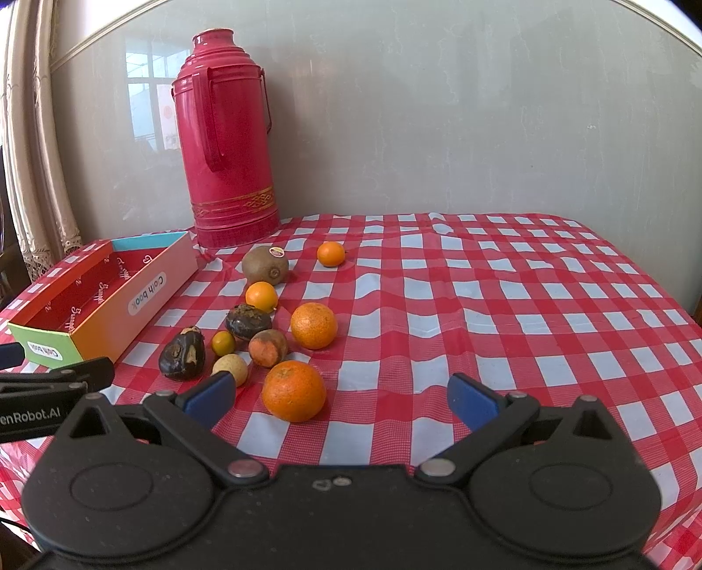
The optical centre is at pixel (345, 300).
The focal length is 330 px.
pos of the tall red thermos flask relative to cam, x right, y up, z backward, in metres
Answer:
(-0.175, 0.267, -0.404)
Could you estimate the x, y, z coordinates of the kiwi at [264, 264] relative to the camera? I'd like them in metres, and the axes are x right, y up, z backward.
Answer:
(-0.089, 0.039, -0.364)
